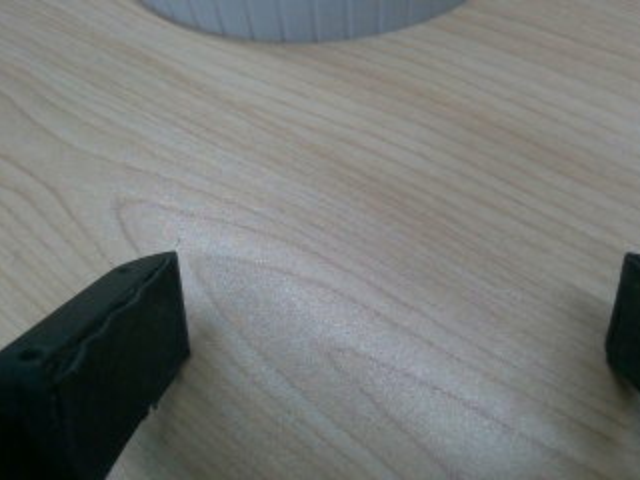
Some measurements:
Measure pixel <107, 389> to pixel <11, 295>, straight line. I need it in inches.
2.4
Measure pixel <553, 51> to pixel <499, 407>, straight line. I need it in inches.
4.4
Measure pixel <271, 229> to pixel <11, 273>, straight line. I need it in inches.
2.5
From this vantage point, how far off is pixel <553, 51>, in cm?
13.3
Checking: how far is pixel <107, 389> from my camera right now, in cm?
6.4
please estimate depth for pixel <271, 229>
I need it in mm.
111
